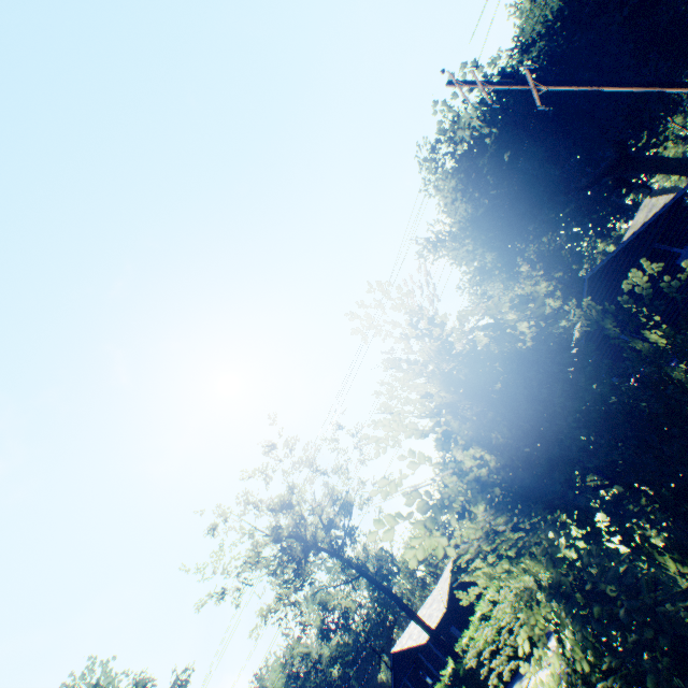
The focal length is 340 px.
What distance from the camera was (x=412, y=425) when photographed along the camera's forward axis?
103 inches

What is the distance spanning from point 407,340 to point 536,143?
144ft

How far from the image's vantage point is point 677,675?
6.54ft

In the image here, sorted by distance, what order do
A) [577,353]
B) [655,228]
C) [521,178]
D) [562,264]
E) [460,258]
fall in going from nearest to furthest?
[577,353] < [655,228] < [521,178] < [460,258] < [562,264]

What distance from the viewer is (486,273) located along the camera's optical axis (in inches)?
1960

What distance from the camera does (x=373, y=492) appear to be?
88.1 inches

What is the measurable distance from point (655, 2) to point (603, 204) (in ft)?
77.2

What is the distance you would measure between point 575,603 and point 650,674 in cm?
33

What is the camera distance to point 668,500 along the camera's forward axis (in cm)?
206

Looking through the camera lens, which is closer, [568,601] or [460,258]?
[568,601]

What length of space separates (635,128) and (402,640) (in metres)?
66.1

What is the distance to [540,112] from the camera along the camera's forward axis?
35.0 meters

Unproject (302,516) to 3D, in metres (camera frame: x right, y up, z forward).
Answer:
(-3.39, -14.13, 28.17)

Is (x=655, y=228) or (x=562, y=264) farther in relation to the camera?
(x=562, y=264)

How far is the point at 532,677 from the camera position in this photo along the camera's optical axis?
15336mm

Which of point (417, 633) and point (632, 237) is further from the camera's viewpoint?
point (417, 633)

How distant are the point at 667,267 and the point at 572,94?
82.8 feet

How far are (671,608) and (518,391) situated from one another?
1479 millimetres

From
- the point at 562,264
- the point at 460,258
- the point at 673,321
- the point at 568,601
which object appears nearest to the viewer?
the point at 568,601

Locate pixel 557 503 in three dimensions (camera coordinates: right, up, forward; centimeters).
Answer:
(126, -94, 203)

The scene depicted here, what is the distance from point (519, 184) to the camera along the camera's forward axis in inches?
1638

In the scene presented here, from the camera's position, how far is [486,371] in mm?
2609

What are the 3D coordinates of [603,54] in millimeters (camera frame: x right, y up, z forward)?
(26579, 29661, 35219)
